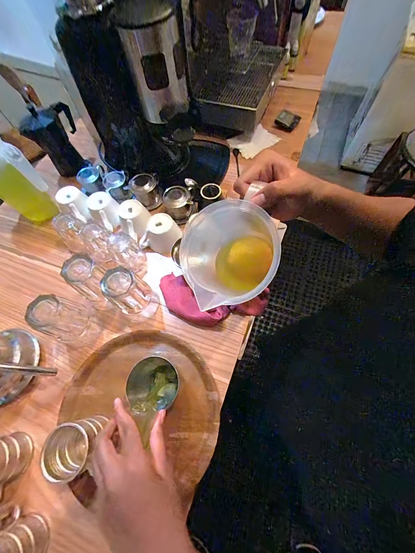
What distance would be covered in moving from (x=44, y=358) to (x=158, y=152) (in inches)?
23.49

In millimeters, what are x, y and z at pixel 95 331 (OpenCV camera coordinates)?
(-251, 124, 513)

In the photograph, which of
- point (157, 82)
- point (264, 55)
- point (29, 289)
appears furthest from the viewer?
point (264, 55)

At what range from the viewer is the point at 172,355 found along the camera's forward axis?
47.1cm

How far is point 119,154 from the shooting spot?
26.47 inches

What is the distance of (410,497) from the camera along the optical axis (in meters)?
0.302

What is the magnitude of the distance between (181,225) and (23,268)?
42.3 centimetres

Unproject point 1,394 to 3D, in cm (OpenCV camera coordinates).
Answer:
(-39.5, 22.6, 43.9)

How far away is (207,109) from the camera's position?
66.4 cm

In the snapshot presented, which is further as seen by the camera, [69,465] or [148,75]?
[148,75]

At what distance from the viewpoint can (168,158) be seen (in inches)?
26.35

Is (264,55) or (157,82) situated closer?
(157,82)

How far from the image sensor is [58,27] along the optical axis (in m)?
0.441

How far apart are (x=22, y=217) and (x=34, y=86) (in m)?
0.369

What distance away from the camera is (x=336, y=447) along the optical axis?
1.183 feet

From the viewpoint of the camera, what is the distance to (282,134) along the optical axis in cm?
75.5

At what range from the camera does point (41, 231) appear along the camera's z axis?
635 mm

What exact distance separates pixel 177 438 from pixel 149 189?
0.580 m

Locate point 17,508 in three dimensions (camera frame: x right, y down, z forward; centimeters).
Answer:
(-31.1, 38.1, 37.5)

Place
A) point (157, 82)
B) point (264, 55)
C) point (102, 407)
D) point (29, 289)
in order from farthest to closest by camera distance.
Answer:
point (264, 55)
point (29, 289)
point (157, 82)
point (102, 407)

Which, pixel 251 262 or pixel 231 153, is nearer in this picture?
pixel 251 262

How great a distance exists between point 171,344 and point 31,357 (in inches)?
11.39

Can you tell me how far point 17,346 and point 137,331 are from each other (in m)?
0.238
